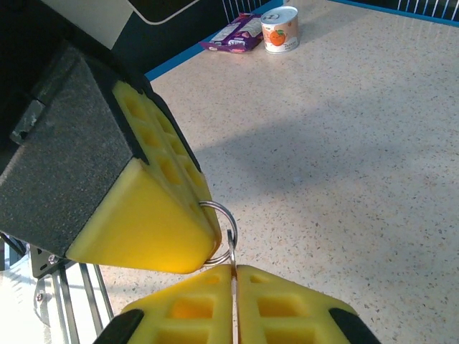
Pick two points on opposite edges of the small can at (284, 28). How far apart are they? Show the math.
Real span ≈ 7.1 cm
Edge pixels: (262, 32), (298, 27)
Span in the image = sqrt((298 - 262)^2 + (32 - 27)^2) = 36 px
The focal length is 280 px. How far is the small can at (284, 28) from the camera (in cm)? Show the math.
Distance = focal length * real span / span in the image = 280 * 7.1 / 36 = 55.2 cm
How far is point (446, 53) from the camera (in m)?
0.452
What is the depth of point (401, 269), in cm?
27.7
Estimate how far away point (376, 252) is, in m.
0.293
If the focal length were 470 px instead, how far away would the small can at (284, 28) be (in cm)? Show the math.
Distance = focal length * real span / span in the image = 470 * 7.1 / 36 = 92.7 cm
